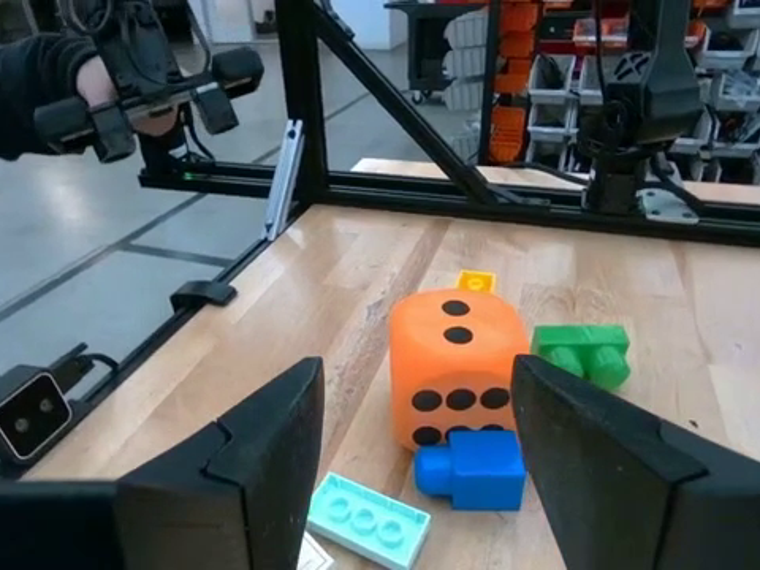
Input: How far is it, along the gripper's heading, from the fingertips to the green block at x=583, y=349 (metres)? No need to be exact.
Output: ~0.22 m.
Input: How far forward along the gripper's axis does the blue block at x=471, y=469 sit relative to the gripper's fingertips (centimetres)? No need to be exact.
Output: ~13 cm.
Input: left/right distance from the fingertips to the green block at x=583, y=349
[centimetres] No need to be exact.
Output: 14 cm right.
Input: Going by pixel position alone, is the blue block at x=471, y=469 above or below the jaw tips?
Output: Below.
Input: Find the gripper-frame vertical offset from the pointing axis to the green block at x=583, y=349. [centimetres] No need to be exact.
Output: 11 cm down.
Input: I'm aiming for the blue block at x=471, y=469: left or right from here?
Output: Right.
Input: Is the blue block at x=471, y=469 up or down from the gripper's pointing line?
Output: Down.
